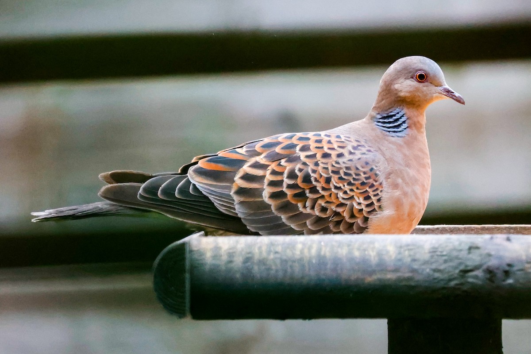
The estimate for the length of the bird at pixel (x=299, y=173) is 32.0 cm.
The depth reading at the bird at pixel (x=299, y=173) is 51.6 cm.
